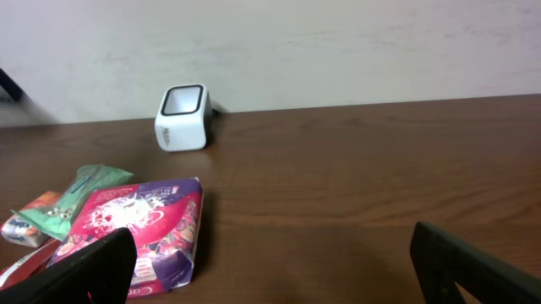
> If a tool must reach the purple-and-red packet at 155,207 from the side facing the green wipes pack, is that left or right, from the camera's view?
left
> From the camera's view, which way would the purple-and-red packet at 155,207 have to be slid to move it away from the gripper, right or left?
left
> Which way should the wrist camera pan, right or left, to bring the green wipes pack to the middle of the image?
left
